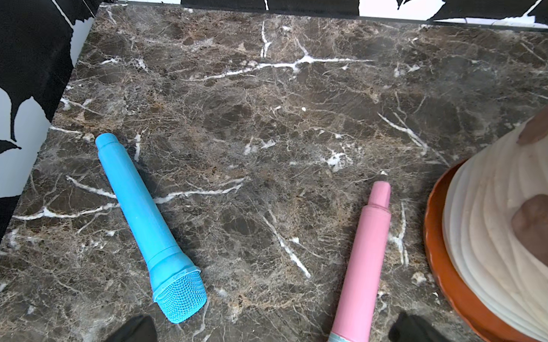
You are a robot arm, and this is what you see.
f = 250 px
**Tell which is farther away: point (480, 95) or point (196, 208). Format: JSON**
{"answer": "point (480, 95)"}

**Tell which is farther away: point (107, 49) or point (332, 134). Format: JSON**
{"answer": "point (107, 49)"}

**Tell which is farther away: point (2, 190) or point (52, 19). Format: JSON**
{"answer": "point (52, 19)"}

**How far away from the viewer does point (84, 241) sit? Give it in inches. Format: JSON**
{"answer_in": 11.7}

